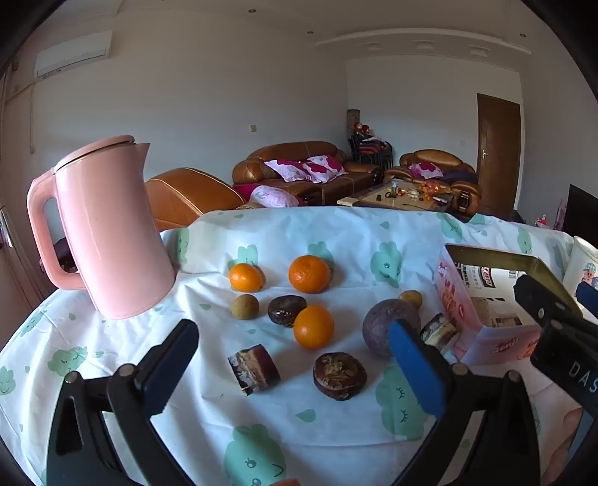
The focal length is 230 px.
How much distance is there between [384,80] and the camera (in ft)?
10.424

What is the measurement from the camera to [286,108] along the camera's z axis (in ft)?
9.184

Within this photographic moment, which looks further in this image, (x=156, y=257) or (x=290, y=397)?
(x=156, y=257)

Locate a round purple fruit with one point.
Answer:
(381, 325)

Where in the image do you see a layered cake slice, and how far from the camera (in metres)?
[254, 368], 0.147 metres

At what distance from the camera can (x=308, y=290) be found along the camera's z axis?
256 mm

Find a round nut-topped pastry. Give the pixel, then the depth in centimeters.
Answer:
[339,375], 14.6 centimeters

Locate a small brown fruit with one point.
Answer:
(245, 306)

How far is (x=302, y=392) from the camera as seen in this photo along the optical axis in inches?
6.07

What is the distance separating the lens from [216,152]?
90.38 inches

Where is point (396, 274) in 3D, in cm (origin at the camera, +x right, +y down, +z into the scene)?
(13.6, 2.4, 27.5)

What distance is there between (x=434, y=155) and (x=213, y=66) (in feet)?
11.626

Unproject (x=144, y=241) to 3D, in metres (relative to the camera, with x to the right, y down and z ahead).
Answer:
(-0.186, -0.018, 0.243)

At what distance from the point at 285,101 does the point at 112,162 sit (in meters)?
3.331

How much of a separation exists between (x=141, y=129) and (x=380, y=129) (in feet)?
13.192

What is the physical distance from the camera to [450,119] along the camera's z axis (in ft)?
9.185

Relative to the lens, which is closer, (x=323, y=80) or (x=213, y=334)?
(x=213, y=334)

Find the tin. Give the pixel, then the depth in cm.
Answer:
(453,303), 18.8 cm

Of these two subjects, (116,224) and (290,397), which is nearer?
(290,397)

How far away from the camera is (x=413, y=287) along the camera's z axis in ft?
0.832

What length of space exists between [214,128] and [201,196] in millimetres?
1624

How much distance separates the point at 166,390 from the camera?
65 mm

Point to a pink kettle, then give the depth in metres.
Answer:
(108,228), 0.197 metres
